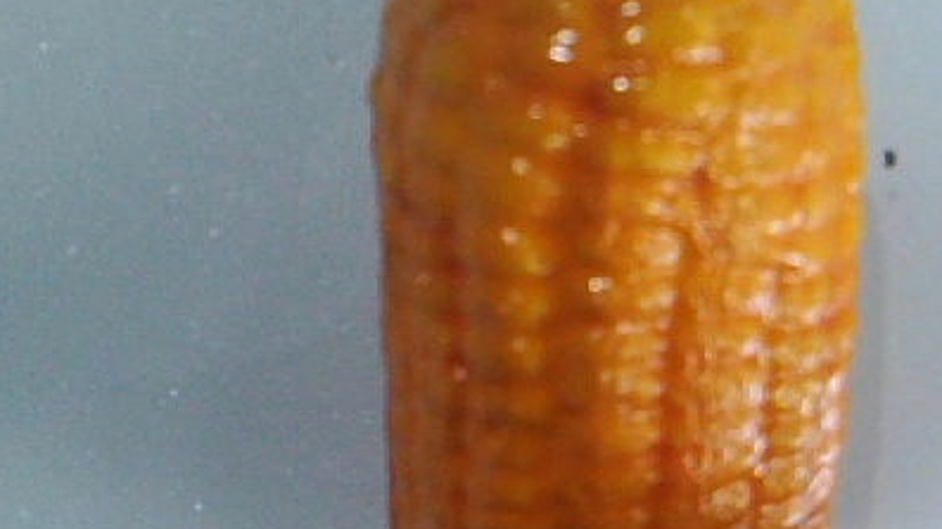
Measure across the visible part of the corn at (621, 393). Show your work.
True size ≈ 4.0 cm
Opposite edges: (390, 393), (848, 393)
Size in pixels = 848 − 390 = 458 px
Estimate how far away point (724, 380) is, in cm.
9.3
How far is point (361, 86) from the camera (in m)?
0.13
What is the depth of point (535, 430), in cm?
9.3
